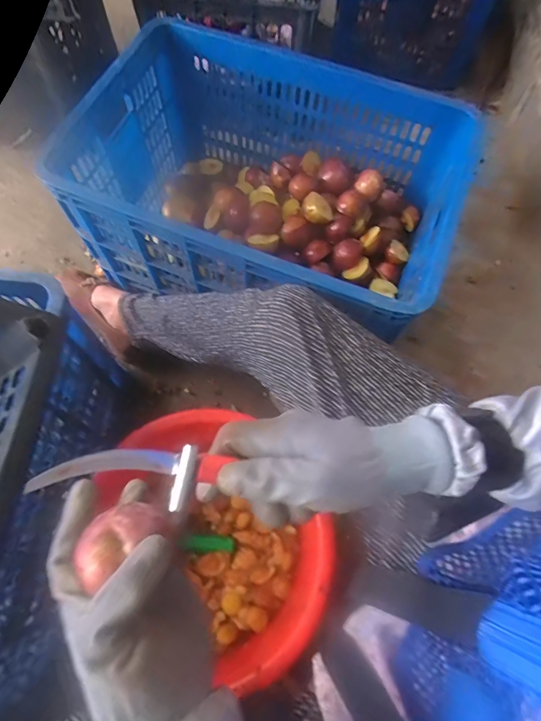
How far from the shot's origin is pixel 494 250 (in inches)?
33.15

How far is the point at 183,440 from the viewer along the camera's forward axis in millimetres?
481

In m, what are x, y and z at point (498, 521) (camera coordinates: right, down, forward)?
(0.182, 0.129, 0.329)

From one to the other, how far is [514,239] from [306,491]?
0.851 metres

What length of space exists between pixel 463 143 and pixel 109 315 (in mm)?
637

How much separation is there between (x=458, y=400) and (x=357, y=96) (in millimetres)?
511

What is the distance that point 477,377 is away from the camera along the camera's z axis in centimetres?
75.7

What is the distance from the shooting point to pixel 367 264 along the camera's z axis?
26.85 inches

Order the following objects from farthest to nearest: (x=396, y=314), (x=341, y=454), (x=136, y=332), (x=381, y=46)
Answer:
(x=381, y=46) > (x=136, y=332) > (x=396, y=314) > (x=341, y=454)

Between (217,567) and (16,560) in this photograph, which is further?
(217,567)

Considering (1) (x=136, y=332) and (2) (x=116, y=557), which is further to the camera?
(1) (x=136, y=332)

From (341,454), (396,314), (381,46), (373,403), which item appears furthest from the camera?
(381,46)

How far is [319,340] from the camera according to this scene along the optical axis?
42.0 cm

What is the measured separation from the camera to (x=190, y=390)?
0.741 m

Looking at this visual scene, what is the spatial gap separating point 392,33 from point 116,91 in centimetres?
75.5

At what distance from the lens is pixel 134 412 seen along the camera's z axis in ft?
2.330

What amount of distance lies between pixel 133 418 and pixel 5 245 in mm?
473

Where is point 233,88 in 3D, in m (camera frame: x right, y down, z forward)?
(-0.065, -0.480, 0.714)

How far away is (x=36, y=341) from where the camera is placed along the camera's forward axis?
39.1 cm

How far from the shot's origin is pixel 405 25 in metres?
0.959

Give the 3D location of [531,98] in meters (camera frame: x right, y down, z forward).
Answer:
(0.577, -0.581, 0.903)

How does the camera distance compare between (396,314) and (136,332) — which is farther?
(136,332)

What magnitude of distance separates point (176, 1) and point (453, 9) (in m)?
0.672
